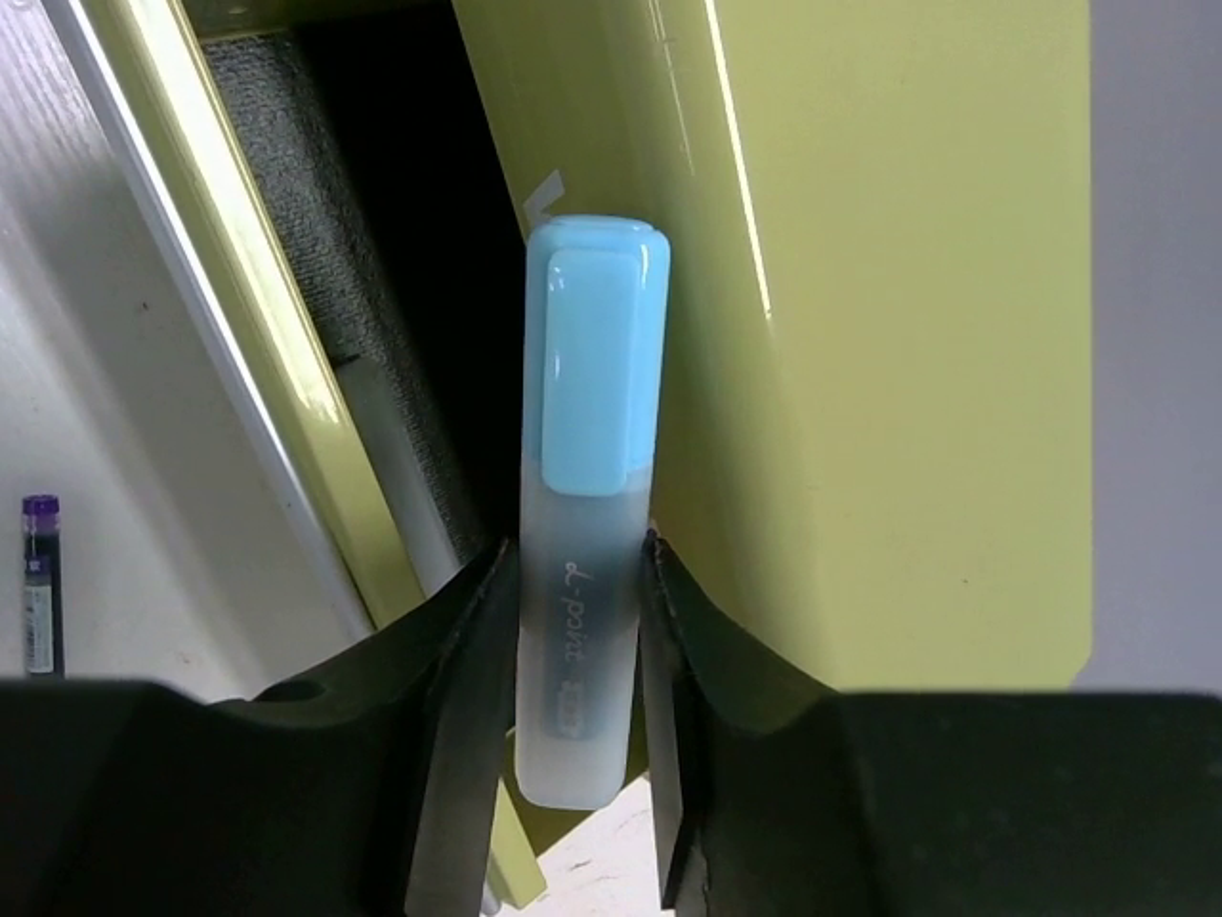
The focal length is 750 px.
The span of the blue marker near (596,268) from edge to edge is 23 millimeters.
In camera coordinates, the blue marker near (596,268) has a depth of 116 millimeters.
